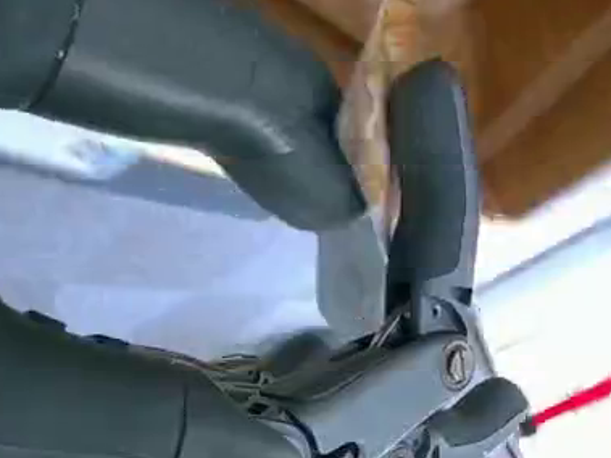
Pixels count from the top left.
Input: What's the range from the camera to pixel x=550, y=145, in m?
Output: 0.236 metres
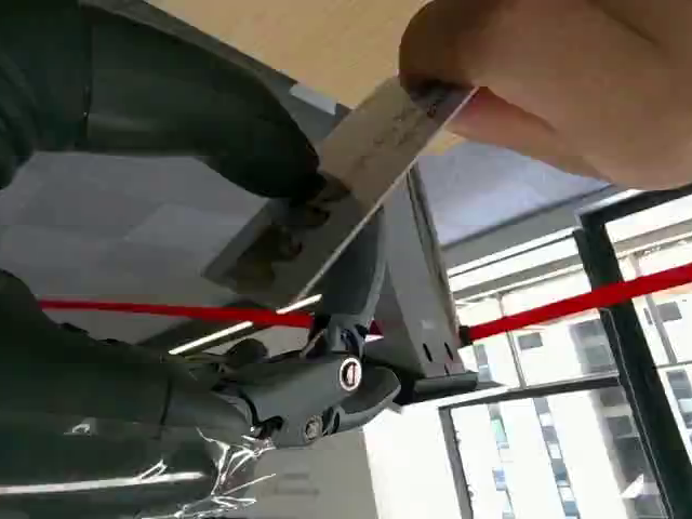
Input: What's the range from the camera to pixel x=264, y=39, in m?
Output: 0.346 metres
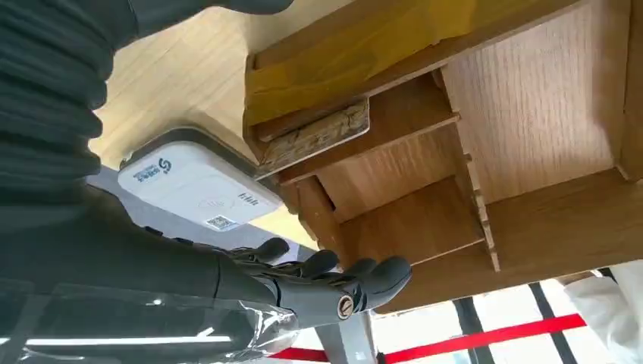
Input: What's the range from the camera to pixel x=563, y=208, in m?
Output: 0.226 metres
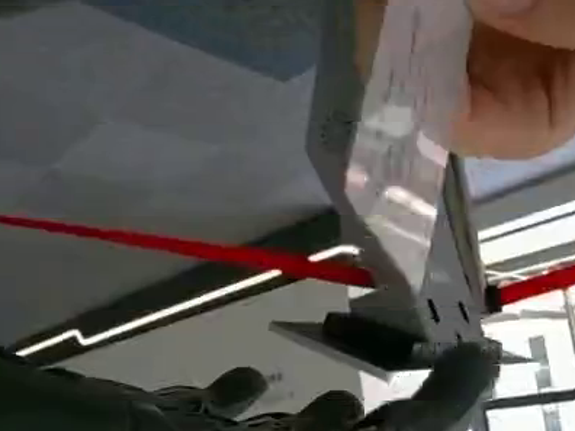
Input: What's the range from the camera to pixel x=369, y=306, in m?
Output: 1.219 metres
